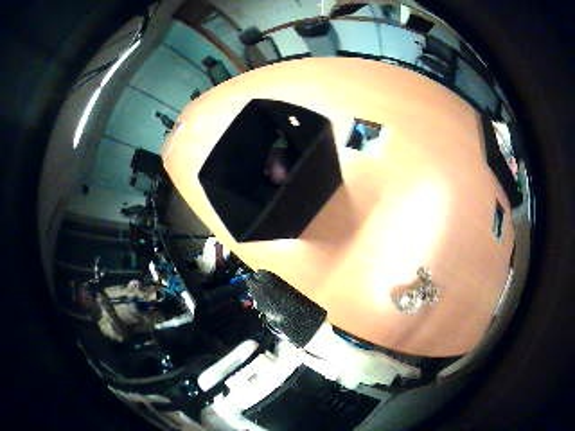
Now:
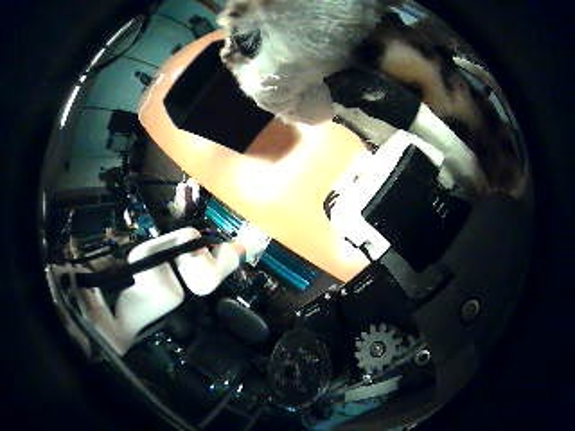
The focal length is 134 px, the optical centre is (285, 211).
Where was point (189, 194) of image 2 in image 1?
[220, 251]
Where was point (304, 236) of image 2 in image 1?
[365, 323]
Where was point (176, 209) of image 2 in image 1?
[206, 263]
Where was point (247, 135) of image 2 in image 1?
[303, 224]
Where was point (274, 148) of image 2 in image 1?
[332, 237]
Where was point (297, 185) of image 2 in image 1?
[360, 278]
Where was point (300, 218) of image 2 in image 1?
[363, 308]
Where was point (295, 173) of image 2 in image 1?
[358, 265]
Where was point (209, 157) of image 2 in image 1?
hidden
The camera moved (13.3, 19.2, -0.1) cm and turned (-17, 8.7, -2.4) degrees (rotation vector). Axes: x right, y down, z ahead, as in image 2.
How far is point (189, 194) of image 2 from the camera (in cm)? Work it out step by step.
Match in image 1: (220, 251)
Lens distortion: too large to triangulate
Depth by eye: about 124.1 cm
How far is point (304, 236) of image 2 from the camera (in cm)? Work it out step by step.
Match in image 1: (365, 323)
Lens distortion: too large to triangulate
Depth by eye: about 46.1 cm
